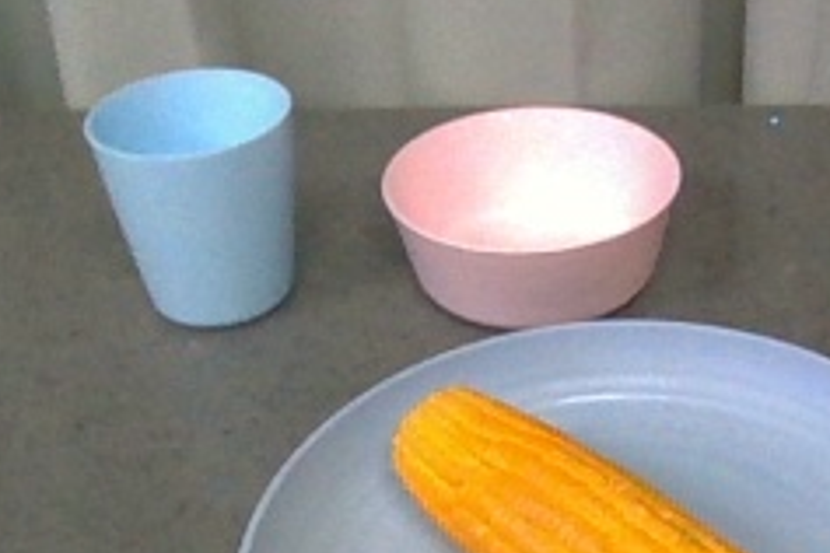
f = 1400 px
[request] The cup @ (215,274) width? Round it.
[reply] 7 cm
